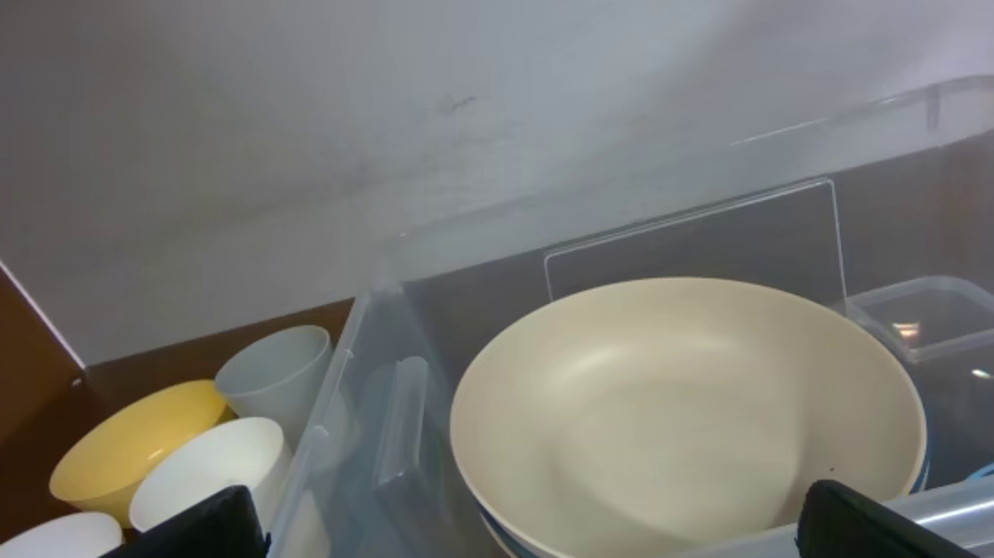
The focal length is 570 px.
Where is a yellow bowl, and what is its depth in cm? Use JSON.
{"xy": [101, 471], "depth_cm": 40.2}
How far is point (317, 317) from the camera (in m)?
0.620
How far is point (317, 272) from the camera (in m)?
0.626
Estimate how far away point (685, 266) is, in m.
0.372
